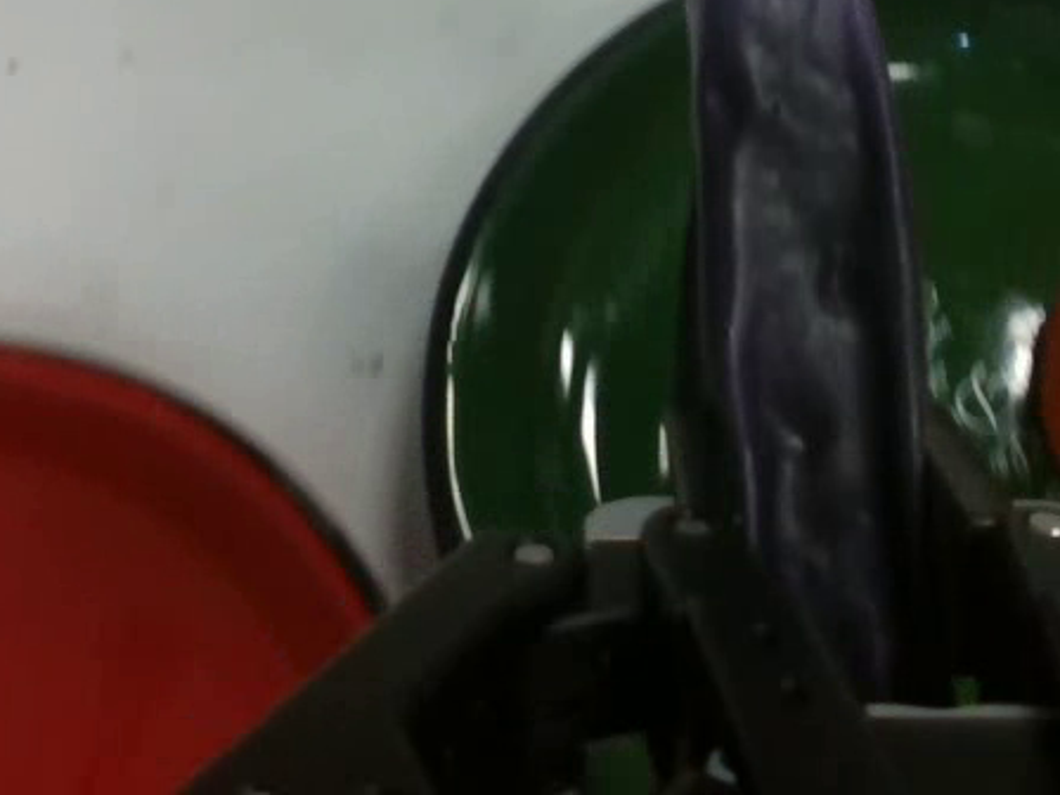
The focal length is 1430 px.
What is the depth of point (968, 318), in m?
0.319
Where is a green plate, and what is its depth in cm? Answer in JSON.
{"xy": [547, 346], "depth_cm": 31.4}
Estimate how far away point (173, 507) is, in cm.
29.6
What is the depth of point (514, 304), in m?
0.308
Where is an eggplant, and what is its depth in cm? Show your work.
Position in the image: (791, 251)
Edges: (695, 191), (899, 189)
Apparent span = √((899 − 695)² + (191 − 189)²) = 204 px
Physical span ≈ 2.3 cm
Depth = focal length × physical span / apparent span = 1430 × 2.3 / 204 = 16.1 cm
